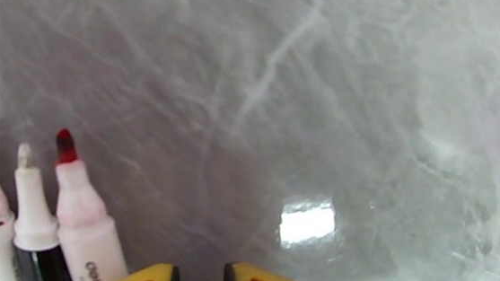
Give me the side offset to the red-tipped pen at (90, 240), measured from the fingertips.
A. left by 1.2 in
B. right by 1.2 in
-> A
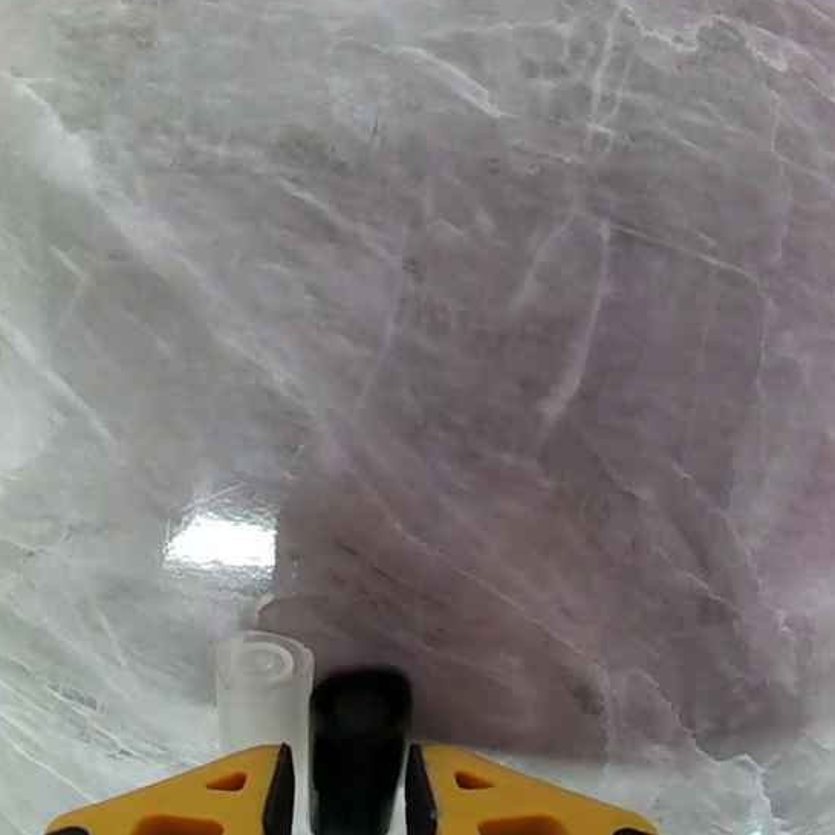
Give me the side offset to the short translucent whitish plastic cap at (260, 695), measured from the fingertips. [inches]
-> Left by 0.6 in
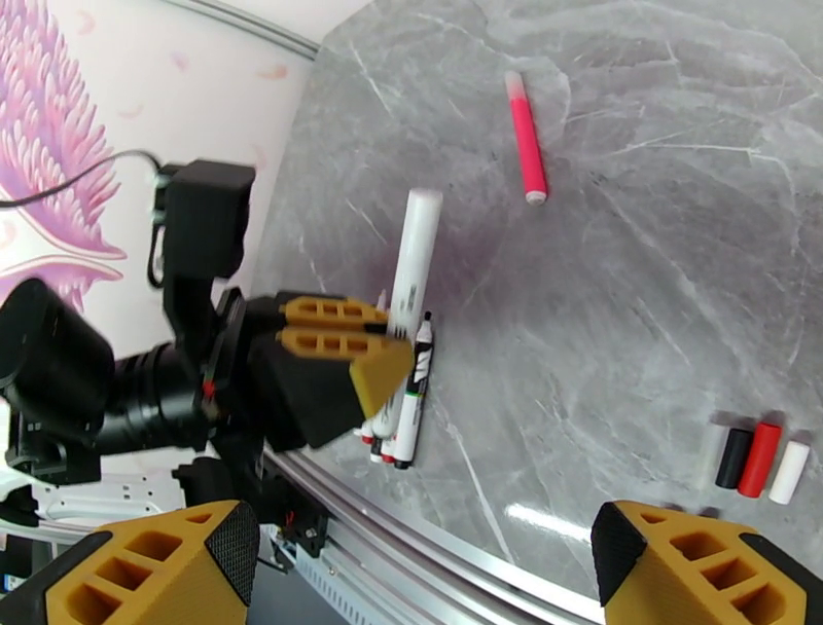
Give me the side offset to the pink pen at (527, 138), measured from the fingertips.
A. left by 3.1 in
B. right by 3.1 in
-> B
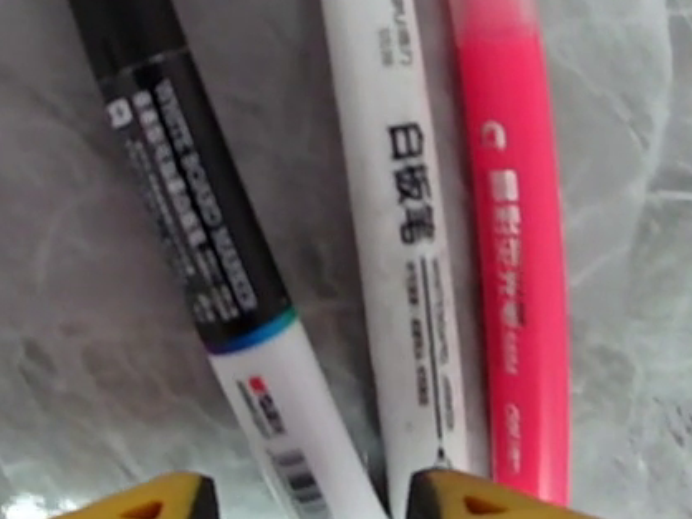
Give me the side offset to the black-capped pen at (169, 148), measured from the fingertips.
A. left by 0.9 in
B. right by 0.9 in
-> A
